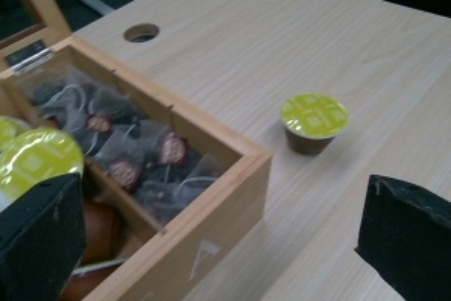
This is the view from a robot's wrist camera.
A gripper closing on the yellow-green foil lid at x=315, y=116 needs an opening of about 2.1in.
